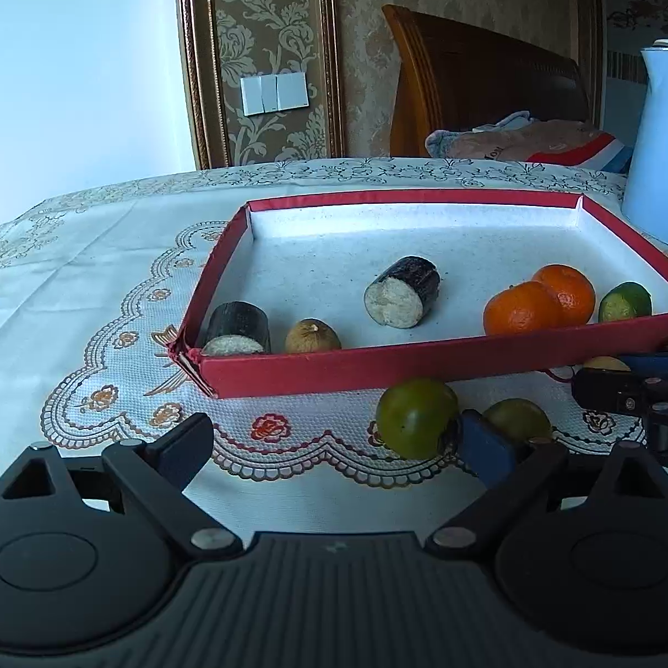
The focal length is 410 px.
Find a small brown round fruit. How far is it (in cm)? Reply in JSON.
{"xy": [310, 336], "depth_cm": 18.9}
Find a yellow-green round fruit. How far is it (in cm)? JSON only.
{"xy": [414, 413], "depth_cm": 14.1}
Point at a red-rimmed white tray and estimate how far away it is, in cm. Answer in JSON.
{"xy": [294, 256], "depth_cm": 30.8}
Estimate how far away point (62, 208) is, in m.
0.511
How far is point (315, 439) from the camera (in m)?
0.173
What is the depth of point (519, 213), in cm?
33.4
